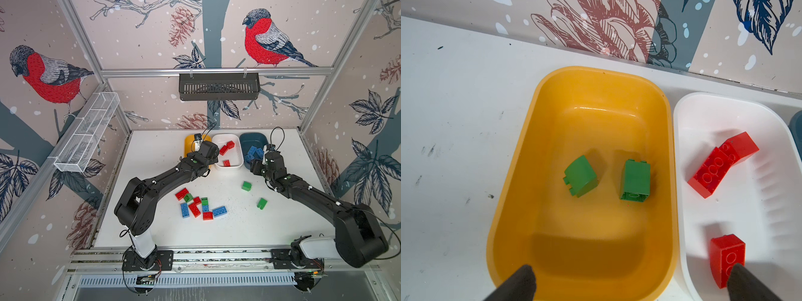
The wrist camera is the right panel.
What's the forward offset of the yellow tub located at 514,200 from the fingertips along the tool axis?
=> Approximately 97 mm
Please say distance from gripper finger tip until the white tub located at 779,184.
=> Approximately 265 mm
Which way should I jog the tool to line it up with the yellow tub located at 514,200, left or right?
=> Left
